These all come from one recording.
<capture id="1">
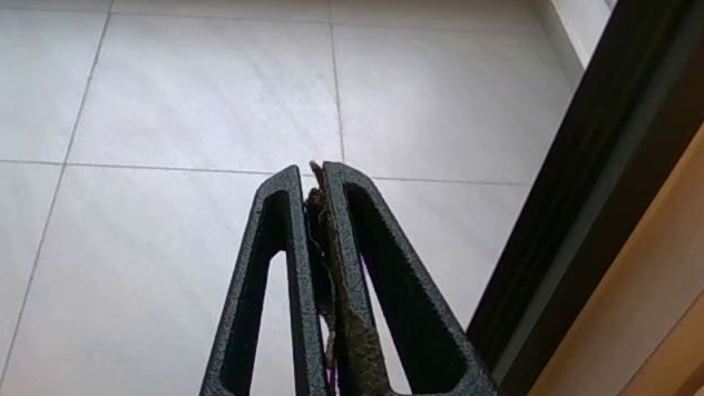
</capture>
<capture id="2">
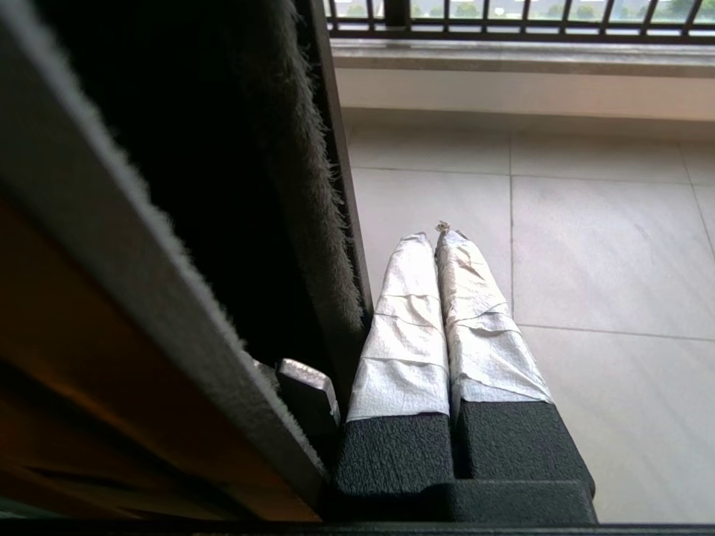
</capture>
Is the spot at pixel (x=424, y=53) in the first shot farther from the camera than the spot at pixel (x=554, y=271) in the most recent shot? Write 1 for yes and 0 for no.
1

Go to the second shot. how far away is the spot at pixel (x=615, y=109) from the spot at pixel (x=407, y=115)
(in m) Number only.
0.71

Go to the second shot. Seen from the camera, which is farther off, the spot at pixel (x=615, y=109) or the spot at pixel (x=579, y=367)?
spot at pixel (x=615, y=109)

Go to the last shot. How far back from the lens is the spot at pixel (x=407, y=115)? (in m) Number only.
1.74

